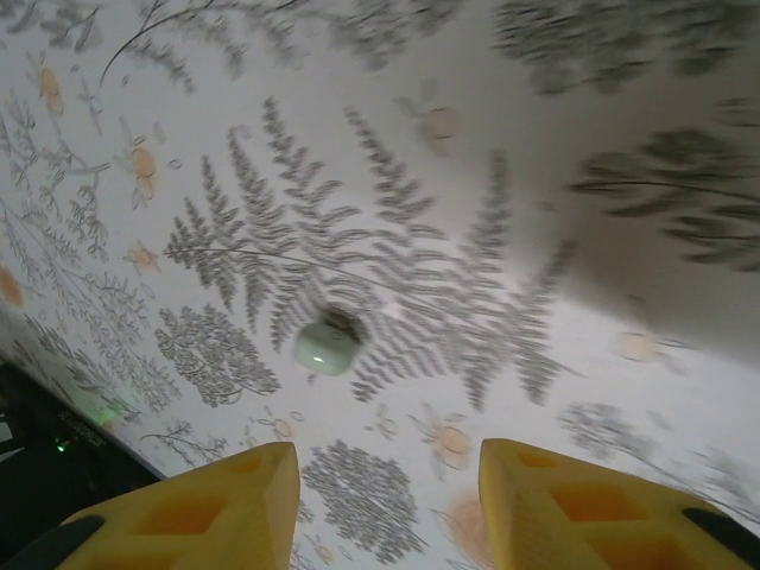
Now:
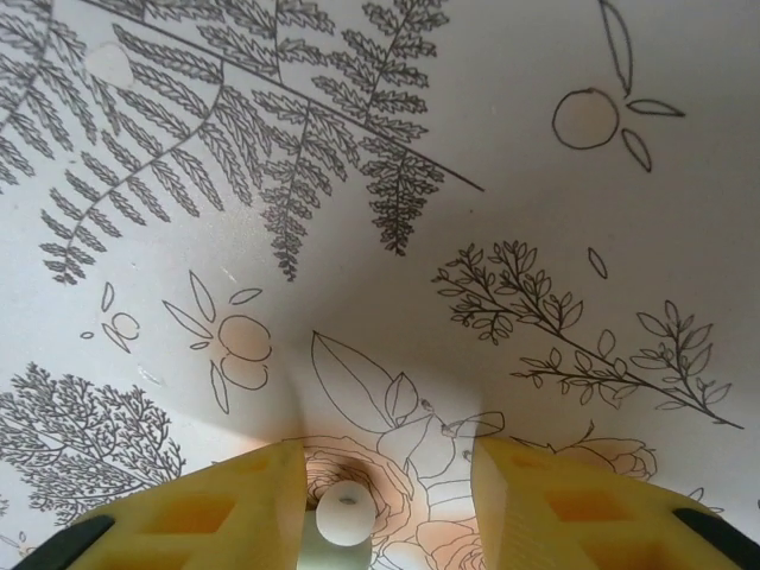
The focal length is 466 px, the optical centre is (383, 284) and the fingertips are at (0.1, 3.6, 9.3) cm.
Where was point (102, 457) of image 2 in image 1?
[369, 498]
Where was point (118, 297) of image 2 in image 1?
[388, 411]
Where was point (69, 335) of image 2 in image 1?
[358, 427]
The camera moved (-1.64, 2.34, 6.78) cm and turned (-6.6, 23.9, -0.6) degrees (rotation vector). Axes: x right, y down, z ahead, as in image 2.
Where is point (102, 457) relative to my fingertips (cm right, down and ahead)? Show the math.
In image 1: (369, 498)
Lens distortion: small
Without the rotation = (369, 498) rotated by (6.6, -23.9, 0.6) degrees = (163, 453)
Disparity in x = 163 − 102 = 61 px
Pixels from centre = 163 − 383 = -220 px
Depth = (focal length × move right − pixels from centre × move ahead) / disparity = (466 × (-1.64) − (-220) × 6.78) / 61 = (-764.24 − (-1491.6)) / 61 = 727.36 / 61 = 11.9 cm
Right of the camera = (x − centre x) × depth / focal length = (102 − 383) × 11.9 / 466 = -7.2 cm
Down from the camera = (y − centre y) × depth / focal length = (457 − 284) × 11.9 / 466 = 4.4 cm
Offset = (right, down, depth) − fingertips = (-7.2, 4.4, 11.9) − (0.1, 3.6, 9.3) = (-7.3, 0.8, 2.6) cm
Between the fingers? no
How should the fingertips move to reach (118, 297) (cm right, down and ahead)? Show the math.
In image 1: (388, 411)
Lens distortion: small
Without the rotation = (388, 411) rotated by (6.6, -23.9, 0.6) degrees = (184, 362)
Disparity in x = 184 − 118 = 66 px
Pixels from centre = 184 − 383 = -199 px
Depth = (focal length × move right − pixels from centre × move ahead) / disparity = (466 × (-1.64) − (-199) × 6.78) / 66 = (-764.24 − (-1349.22)) / 66 = 584.98 / 66 = 8.9 cm
Right of the camera = (x − centre x) × depth / focal length = (118 − 383) × 8.9 / 466 = -5.1 cm
Down from the camera = (y − centre y) × depth / focal length = (297 − 284) × 8.9 / 466 = 0.2 cm
Offset = (right, down, depth) − fingertips = (-5.1, 0.2, 8.9) − (0.1, 3.6, 9.3) = (-5.2, -3.4, -0.4) cm
Between the fingers? no
